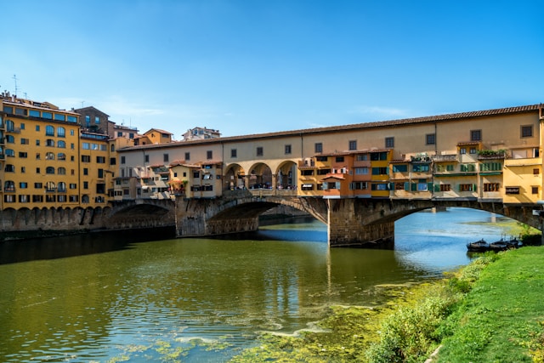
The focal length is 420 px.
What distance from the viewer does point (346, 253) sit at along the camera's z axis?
137ft

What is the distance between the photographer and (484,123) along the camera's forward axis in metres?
38.2

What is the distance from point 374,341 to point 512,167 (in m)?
24.7

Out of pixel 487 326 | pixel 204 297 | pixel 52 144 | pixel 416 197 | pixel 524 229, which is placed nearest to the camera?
pixel 487 326

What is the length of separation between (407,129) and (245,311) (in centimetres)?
2739

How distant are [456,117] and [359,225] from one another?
15221mm

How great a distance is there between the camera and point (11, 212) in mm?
57281

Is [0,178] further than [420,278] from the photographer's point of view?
Yes

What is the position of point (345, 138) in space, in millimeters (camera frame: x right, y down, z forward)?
(8197, -4833, 46812)

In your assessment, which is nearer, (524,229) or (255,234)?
(524,229)

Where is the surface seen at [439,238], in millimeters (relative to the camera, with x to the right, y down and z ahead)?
(21152, 7176, 52906)

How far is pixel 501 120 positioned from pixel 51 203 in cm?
5841

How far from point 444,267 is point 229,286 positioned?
688 inches

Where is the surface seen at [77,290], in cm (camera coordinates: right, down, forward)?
(-1346, 754, 2909)

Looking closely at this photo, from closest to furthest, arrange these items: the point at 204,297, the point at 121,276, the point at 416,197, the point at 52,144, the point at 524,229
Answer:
1. the point at 204,297
2. the point at 121,276
3. the point at 416,197
4. the point at 524,229
5. the point at 52,144

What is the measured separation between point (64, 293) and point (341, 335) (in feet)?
63.8

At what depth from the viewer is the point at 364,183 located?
1766 inches

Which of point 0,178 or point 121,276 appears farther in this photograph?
point 0,178

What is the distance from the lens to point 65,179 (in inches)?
2486

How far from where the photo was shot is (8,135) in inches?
2229

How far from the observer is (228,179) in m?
61.7

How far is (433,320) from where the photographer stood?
15609mm

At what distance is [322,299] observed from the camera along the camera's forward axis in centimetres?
2561
